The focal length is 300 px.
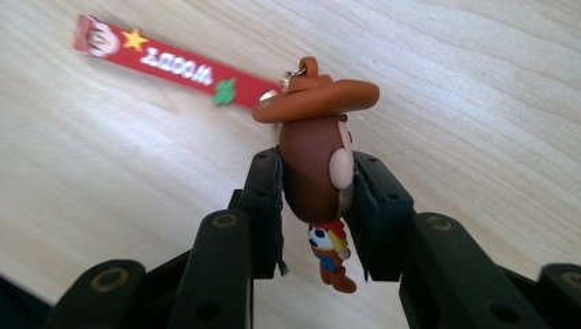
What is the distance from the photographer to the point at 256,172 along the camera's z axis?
0.299ft

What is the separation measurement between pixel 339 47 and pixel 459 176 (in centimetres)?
9.0

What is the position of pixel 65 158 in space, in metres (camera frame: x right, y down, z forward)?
(-0.121, -0.004, 0.159)

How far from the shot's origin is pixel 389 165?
15.3 centimetres

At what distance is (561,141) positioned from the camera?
149 mm

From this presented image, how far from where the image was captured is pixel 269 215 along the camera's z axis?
7.8 centimetres

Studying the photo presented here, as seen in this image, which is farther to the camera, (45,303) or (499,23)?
(45,303)

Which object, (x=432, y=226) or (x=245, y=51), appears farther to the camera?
(x=245, y=51)

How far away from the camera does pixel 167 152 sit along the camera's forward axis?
6.15 inches

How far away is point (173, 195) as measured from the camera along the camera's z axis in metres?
0.159

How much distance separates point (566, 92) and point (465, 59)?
0.053 m

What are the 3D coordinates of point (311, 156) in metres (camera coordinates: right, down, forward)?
(0.007, -0.003, 0.092)

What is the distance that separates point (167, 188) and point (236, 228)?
0.101 metres

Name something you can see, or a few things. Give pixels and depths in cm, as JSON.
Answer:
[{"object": "table", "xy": [480, 103], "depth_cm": 14.8}, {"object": "cowboy figure keychain", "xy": [317, 172], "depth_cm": 9.2}, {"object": "red strap", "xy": [171, 62], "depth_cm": 14.1}]

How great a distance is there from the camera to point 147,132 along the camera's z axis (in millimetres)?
155

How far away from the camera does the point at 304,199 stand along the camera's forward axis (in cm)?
9.5

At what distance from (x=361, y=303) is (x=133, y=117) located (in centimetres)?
15.8

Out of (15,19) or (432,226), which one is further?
(15,19)
